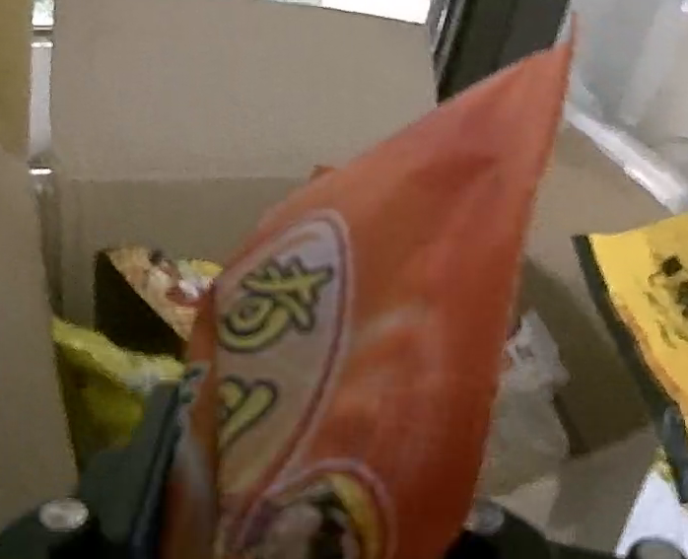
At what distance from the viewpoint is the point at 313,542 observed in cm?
7.6

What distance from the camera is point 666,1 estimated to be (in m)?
0.660

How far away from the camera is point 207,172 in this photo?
34.1 centimetres

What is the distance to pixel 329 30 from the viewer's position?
370 millimetres

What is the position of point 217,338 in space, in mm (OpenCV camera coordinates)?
(-20, 10, 96)

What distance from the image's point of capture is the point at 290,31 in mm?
357

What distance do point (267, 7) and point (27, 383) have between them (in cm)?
27.5

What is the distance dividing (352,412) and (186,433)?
1.28 inches

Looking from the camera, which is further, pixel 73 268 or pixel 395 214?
pixel 73 268

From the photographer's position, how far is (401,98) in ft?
1.314

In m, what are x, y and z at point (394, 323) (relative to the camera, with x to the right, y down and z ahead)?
(0.007, 0.006, 0.082)

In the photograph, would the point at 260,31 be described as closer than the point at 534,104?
No

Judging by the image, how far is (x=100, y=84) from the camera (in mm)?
302

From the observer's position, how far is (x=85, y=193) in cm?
30.8

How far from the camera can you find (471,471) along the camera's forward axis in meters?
0.076

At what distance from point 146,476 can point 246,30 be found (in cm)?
31.5

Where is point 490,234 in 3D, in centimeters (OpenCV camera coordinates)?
(2.0, -0.6, 7.9)

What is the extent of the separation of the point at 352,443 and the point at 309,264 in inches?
1.09

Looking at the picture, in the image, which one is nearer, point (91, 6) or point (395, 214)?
point (395, 214)

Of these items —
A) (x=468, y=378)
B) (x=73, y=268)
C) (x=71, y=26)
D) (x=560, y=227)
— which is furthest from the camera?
(x=560, y=227)

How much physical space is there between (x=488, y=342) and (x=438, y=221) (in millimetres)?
18

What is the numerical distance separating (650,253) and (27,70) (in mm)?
285

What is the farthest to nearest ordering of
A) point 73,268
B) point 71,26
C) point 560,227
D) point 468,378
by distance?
point 560,227
point 73,268
point 71,26
point 468,378
